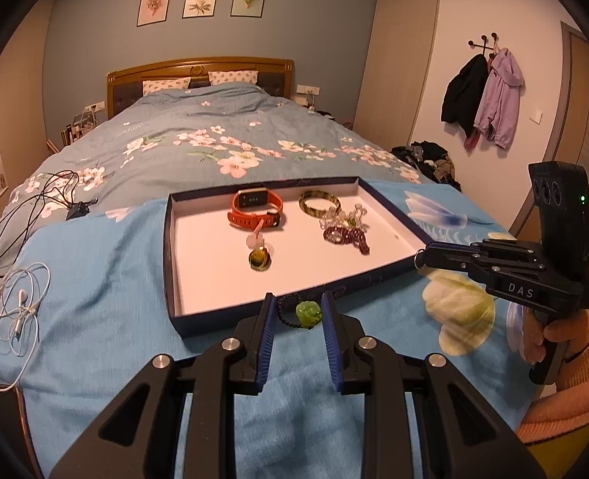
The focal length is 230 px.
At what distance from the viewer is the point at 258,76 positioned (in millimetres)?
1719

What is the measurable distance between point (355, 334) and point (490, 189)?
69.28 inches

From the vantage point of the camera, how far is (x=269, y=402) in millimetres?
134

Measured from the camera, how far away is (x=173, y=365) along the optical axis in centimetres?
6.6

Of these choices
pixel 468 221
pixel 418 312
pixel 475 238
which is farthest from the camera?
pixel 468 221

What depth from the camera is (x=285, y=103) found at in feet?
5.458

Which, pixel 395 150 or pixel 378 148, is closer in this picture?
pixel 378 148

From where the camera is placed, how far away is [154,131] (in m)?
0.705

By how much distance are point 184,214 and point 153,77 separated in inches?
82.17

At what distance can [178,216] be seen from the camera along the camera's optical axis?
0.279m

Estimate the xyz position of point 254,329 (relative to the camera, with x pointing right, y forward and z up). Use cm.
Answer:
(-1.7, 9.2, -3.7)

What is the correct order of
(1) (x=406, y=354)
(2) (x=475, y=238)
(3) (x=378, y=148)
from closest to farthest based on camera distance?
(1) (x=406, y=354) < (2) (x=475, y=238) < (3) (x=378, y=148)

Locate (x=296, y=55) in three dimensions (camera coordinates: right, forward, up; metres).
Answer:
(0.015, 1.785, 1.811)

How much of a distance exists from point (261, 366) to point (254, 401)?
9.0 cm

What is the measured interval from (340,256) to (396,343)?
0.385 feet

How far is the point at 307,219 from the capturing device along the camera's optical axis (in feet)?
1.016

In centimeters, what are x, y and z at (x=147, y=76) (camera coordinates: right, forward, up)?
(-130.0, 136.5, 142.6)

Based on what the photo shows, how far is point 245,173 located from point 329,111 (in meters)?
2.279

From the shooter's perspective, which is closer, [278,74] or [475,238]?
[475,238]

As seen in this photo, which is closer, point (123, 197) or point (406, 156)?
point (123, 197)

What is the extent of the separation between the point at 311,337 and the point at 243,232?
14.9cm

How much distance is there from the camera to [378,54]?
178.3 cm

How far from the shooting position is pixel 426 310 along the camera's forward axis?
0.213 meters
